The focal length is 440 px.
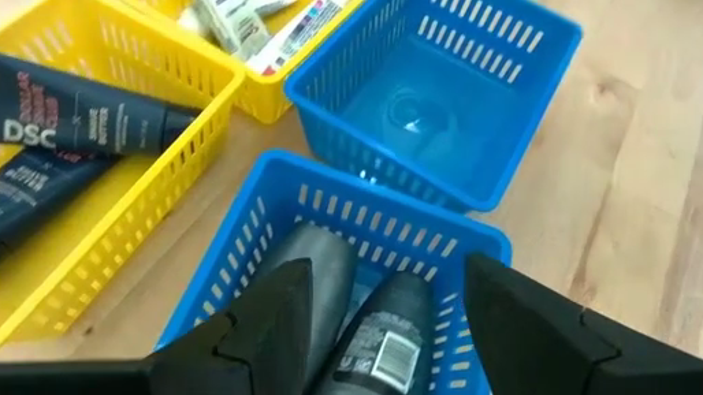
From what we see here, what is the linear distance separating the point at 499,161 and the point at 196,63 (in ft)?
0.509

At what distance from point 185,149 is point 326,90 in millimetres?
82

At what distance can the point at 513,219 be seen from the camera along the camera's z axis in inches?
10.09

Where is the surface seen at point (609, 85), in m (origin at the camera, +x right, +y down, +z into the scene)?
(0.188, -0.082, 0.322)

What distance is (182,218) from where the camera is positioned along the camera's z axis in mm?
225

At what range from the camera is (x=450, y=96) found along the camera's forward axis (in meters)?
0.290

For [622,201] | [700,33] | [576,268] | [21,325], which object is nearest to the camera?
[21,325]

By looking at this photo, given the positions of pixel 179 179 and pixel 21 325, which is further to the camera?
pixel 179 179

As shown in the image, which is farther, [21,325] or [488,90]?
[488,90]

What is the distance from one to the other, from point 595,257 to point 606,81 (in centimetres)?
14.8

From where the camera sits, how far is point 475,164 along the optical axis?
26.6cm

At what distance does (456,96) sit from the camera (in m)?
0.291

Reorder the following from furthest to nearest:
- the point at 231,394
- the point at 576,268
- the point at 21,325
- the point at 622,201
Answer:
1. the point at 622,201
2. the point at 576,268
3. the point at 21,325
4. the point at 231,394

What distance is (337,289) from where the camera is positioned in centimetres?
18.0

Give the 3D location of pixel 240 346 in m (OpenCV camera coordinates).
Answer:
(-0.016, 0.021, 0.063)

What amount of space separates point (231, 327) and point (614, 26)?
0.401 metres

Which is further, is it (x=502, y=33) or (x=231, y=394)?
(x=502, y=33)

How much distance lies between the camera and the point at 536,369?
0.242 feet

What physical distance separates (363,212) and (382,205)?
0.011 metres

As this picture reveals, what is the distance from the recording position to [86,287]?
181mm

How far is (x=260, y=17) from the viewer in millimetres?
290

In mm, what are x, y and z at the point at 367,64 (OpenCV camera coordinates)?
(10, -82, 273)

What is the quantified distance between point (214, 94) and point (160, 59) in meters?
0.032
